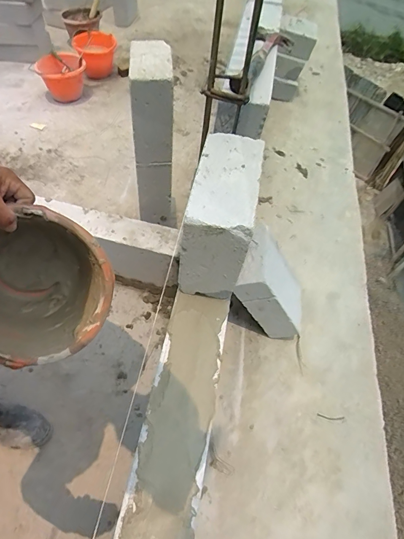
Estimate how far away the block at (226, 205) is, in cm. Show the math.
Edge pixels: (233, 134), (207, 296)
Real size ≈ 28.5 cm
Size in pixels = √((233 - 207)² + (296 - 134)²) = 164 px
Focal length ≈ 340 px
Depth = focal length × real size / size in pixels = 340 × 28.5 / 164 = 59.1 cm
